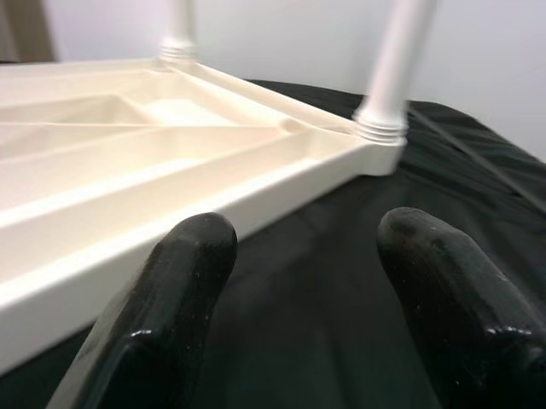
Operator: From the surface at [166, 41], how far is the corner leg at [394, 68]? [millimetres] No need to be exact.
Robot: 325
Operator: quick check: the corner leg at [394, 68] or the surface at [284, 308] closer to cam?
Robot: surface at [284, 308]
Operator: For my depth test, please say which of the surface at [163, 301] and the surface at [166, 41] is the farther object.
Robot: surface at [166, 41]
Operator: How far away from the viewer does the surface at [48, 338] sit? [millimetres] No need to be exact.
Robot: 136
